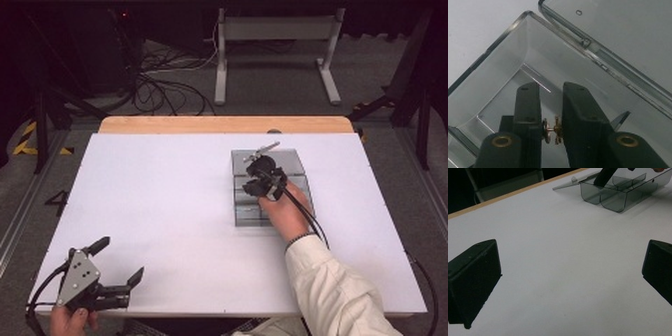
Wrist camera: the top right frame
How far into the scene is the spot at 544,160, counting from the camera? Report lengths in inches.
5.0 in
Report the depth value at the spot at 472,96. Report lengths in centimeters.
11.9 cm
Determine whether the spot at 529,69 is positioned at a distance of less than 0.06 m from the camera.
No
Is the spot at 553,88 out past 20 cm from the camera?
No
